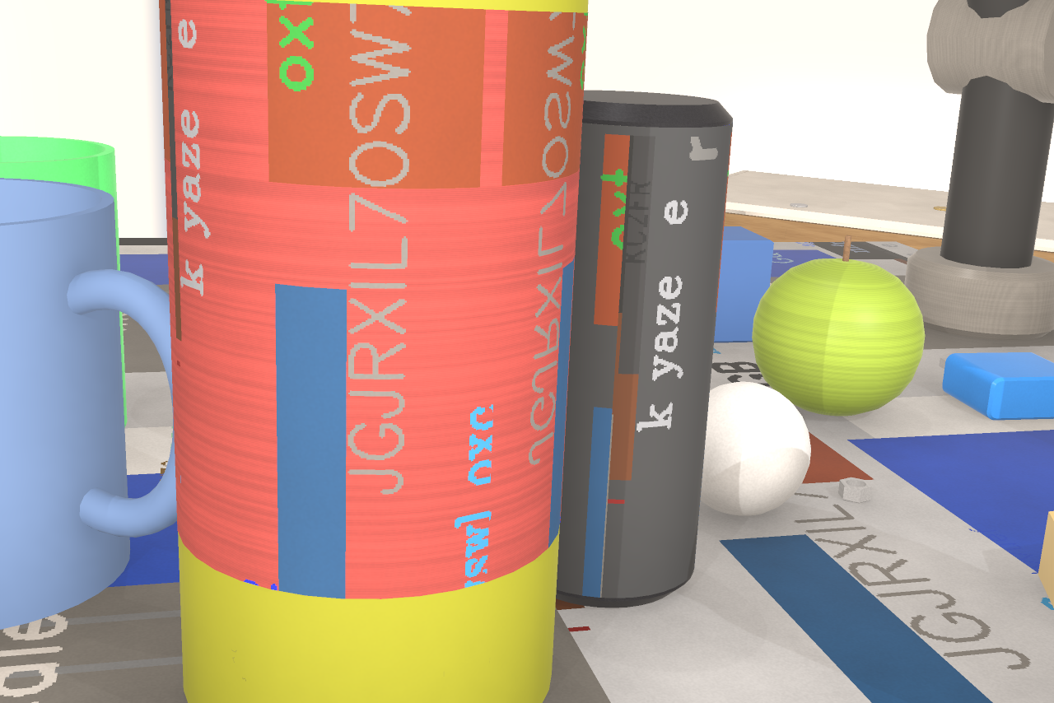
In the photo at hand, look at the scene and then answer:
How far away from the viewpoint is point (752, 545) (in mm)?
381

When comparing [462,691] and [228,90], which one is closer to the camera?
[228,90]

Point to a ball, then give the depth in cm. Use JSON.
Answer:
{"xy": [753, 449], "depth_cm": 38.0}

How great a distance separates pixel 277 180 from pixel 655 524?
14.9cm

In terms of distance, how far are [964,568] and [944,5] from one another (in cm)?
36.7

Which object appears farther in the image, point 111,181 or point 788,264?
point 788,264

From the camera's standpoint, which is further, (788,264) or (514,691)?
(788,264)

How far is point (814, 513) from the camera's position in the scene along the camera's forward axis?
40.8cm

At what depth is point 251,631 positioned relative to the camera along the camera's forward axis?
258 millimetres

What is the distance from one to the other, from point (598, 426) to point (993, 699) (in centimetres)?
11.6

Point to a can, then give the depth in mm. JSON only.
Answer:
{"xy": [641, 343], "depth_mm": 314}

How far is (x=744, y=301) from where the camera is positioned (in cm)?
60.7

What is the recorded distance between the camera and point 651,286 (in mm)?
310

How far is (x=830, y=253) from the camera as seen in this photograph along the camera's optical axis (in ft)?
2.789

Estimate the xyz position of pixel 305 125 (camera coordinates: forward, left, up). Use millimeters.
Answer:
(226, 40, 41)

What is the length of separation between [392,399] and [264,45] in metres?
0.069

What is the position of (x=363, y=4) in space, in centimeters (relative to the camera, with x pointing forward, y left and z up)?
(21.9, 2.9, 6.1)

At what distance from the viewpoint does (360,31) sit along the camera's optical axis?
0.724 ft

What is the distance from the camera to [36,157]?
0.463 m
